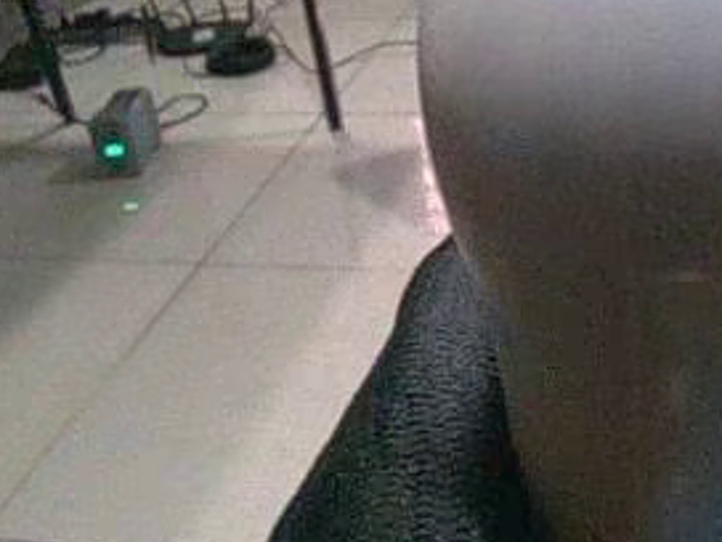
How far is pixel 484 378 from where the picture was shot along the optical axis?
0.065 m

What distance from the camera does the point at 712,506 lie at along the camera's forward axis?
5.5 cm

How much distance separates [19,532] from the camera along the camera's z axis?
113.0 centimetres

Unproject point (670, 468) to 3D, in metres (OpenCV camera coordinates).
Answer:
(0.016, 0.010, 0.054)

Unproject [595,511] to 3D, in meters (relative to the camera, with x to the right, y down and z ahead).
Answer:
(0.013, 0.013, 0.058)

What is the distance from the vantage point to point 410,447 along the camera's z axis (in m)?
0.063

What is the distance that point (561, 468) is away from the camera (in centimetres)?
5.8

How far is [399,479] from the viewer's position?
6.2cm

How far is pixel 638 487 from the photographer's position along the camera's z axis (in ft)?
0.182

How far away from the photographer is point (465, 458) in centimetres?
6.3
